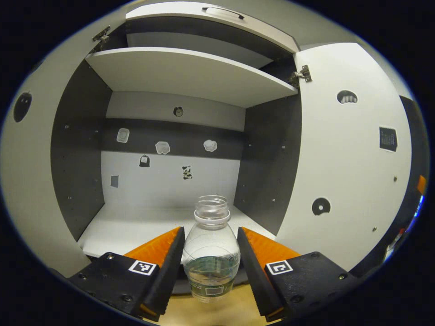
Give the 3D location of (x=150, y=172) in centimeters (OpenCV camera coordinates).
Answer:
(-20.9, 3.3, 41.8)

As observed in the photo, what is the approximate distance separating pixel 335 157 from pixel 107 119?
59.2cm

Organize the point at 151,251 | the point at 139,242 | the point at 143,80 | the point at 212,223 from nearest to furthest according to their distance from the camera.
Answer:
the point at 151,251 → the point at 212,223 → the point at 139,242 → the point at 143,80

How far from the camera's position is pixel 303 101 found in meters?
0.260

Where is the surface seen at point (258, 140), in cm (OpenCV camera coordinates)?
(12.9, -8.0, 43.6)

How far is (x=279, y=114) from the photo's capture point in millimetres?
350

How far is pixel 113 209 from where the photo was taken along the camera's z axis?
0.351m

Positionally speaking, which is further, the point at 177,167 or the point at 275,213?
the point at 177,167

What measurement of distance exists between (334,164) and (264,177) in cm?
21.9

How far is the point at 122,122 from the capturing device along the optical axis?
0.359 metres

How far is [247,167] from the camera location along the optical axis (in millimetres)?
482

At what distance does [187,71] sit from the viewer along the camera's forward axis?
0.259 m

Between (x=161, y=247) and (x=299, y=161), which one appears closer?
(x=161, y=247)

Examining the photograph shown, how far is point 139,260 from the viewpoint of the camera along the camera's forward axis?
0.065m

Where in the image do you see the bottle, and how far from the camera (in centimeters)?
(212, 254), 10.5 centimeters

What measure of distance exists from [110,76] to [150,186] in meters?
0.399

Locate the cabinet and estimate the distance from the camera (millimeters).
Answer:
[176,213], 427 millimeters

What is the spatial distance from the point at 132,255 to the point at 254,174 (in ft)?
1.346

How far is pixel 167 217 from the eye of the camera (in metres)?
0.391
